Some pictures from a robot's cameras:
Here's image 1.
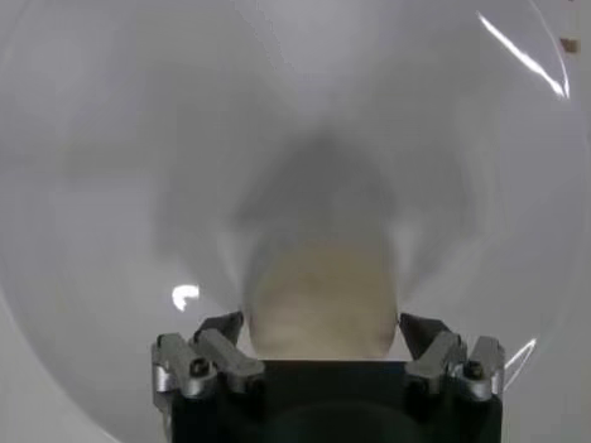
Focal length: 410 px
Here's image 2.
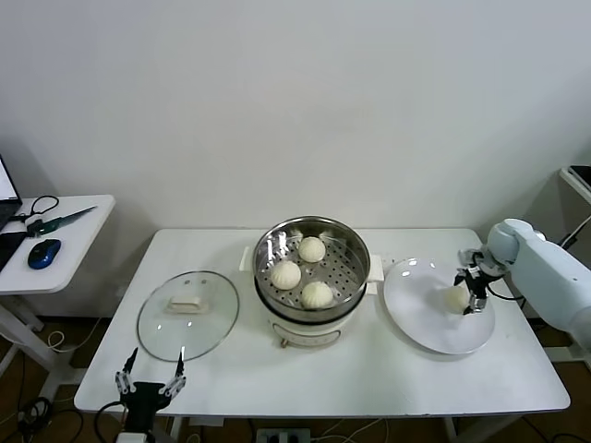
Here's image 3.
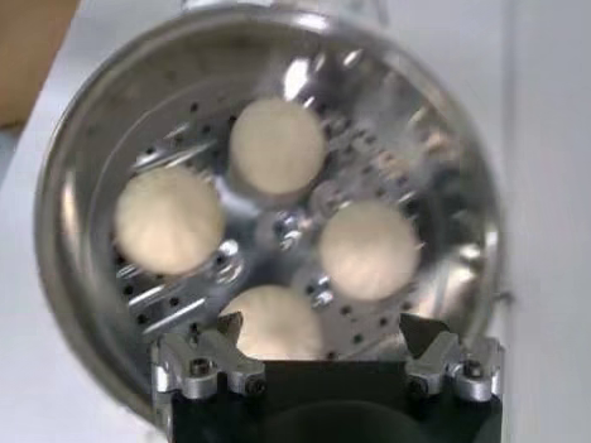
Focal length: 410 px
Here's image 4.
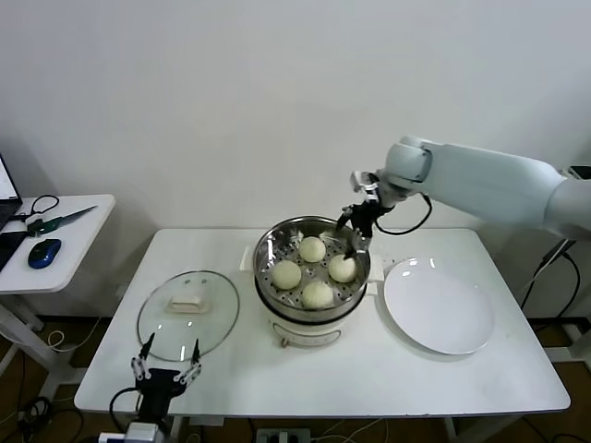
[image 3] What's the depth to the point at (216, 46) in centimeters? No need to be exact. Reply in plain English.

About 32 centimetres.

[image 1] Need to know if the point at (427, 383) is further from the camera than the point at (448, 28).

no

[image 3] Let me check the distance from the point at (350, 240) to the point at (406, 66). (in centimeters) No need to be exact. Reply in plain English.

roughly 14 centimetres

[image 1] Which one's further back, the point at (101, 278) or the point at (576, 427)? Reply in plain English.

The point at (576, 427), by depth.

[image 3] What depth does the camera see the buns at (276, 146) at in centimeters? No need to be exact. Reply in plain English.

The camera is 30 centimetres from the buns at (276, 146).

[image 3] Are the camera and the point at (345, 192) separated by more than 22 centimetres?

yes

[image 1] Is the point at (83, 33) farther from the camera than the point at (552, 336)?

no

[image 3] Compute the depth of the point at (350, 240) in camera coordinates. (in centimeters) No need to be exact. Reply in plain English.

The depth is 30 centimetres.

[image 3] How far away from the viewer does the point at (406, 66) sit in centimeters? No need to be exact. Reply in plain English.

It's about 31 centimetres away.

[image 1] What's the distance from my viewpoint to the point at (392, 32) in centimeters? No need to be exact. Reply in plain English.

Approximately 23 centimetres.

